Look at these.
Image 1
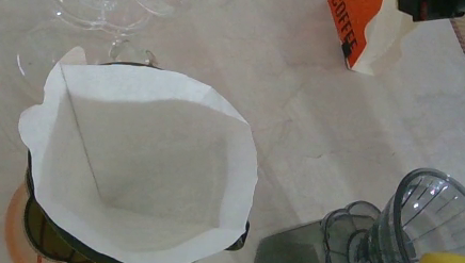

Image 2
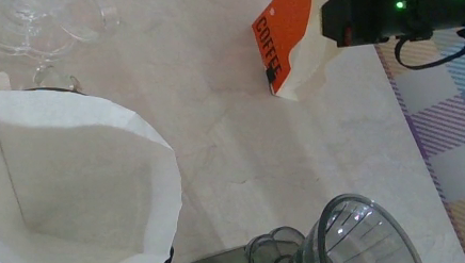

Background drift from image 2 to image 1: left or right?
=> Right
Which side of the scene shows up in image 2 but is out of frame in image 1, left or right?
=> Right
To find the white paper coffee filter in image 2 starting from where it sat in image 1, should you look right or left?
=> Left
